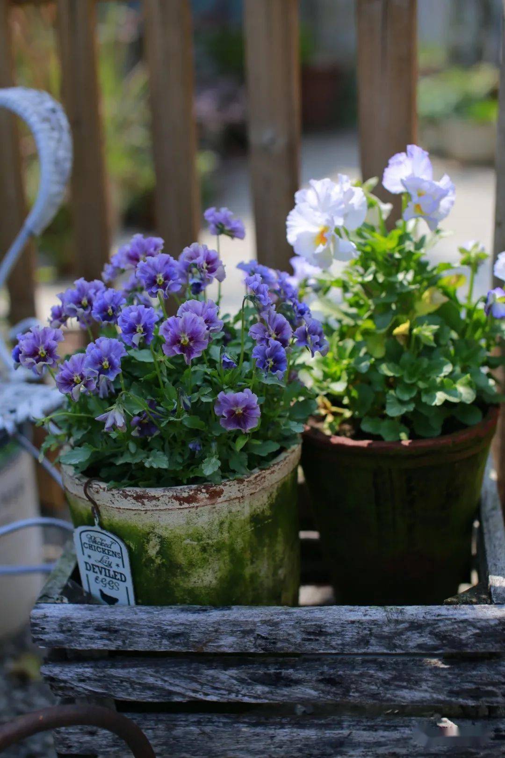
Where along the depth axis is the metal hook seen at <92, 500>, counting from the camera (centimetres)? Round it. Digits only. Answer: 95
